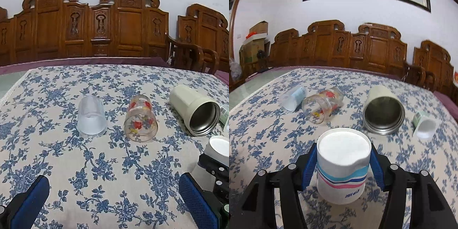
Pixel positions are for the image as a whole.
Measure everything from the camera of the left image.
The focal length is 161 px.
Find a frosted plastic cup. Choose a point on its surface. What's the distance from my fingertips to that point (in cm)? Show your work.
Where the fingertips would meet: pixel (114, 171), depth ≈ 13.1 cm
Frosted plastic cup: pixel (91, 118), depth ≈ 30.6 cm
Forward = object depth - fingertip depth = 30.6 - 13.1 = 17.5 cm
Right of the fingertips ≈ -4.4 cm
Down from the fingertips ≈ -5.7 cm
Distance = √(forward² + right² + down²) = √(17.5² + (-4.4)² + (-5.7)²) = 18.9 cm
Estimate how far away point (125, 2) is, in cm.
104.5
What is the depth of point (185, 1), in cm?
103.7
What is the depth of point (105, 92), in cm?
47.7
